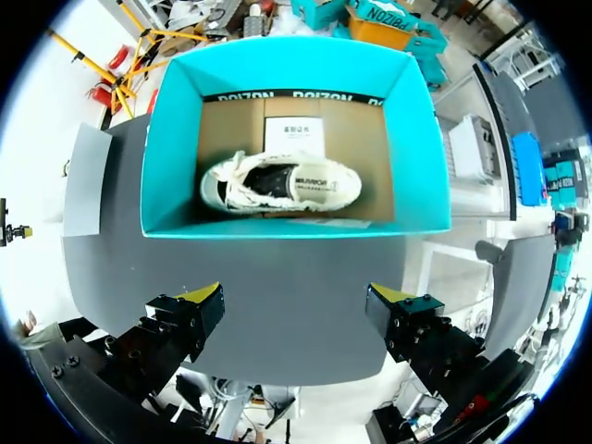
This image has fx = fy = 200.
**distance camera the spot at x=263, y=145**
34.5 cm

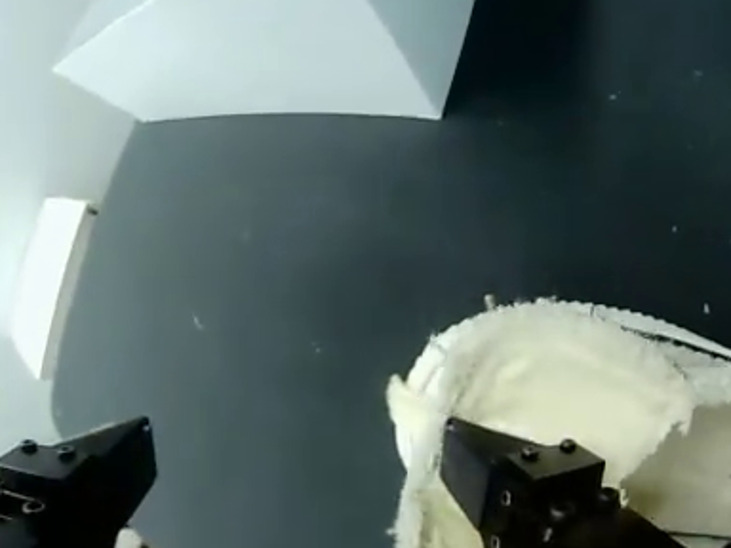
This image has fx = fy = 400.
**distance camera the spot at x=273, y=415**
22.9 cm

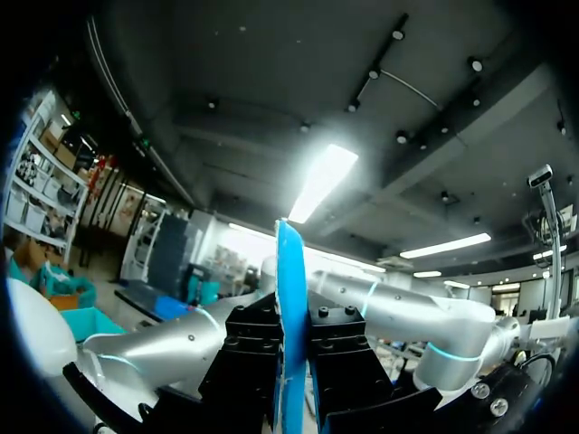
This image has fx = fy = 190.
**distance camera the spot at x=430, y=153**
152.3 cm

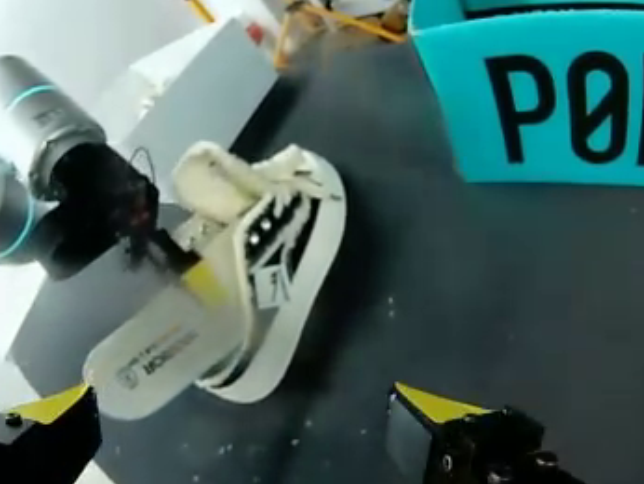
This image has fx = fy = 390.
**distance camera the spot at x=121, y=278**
53.0 cm

